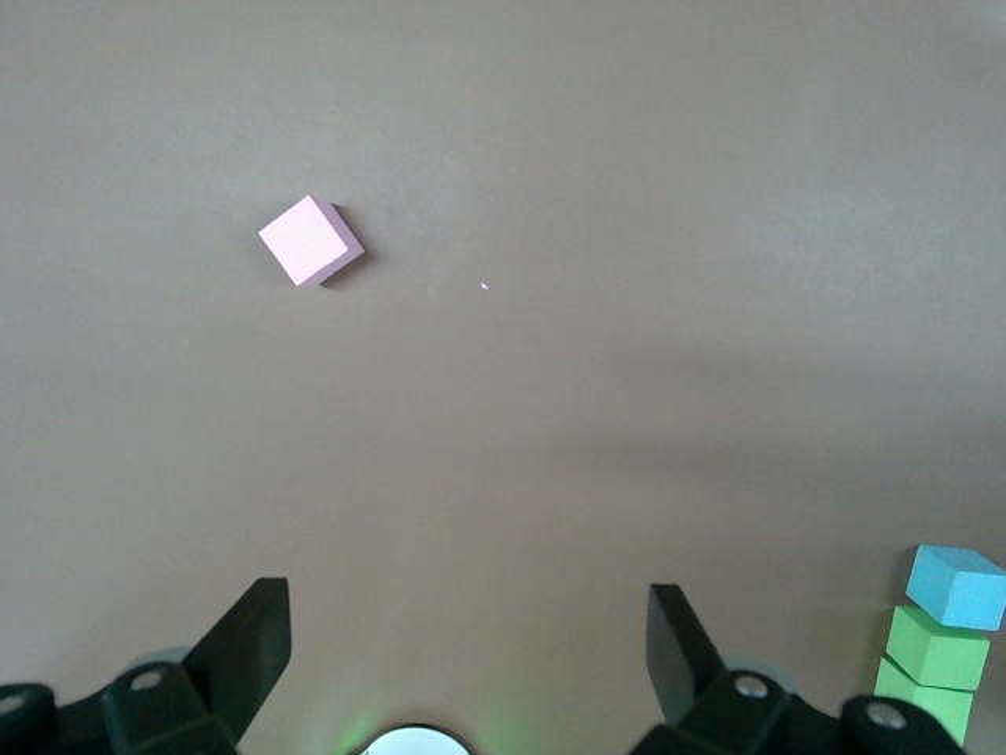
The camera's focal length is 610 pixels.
- What width must the gripper clear to close on the purple block @ (308, 236)?
A. 0.073 metres
B. 0.154 metres
- A. 0.073 metres
- Find the distance between the purple block @ (308, 236) and the green block @ (940, 656).
A. 1.190 metres
B. 0.770 metres
- B. 0.770 metres
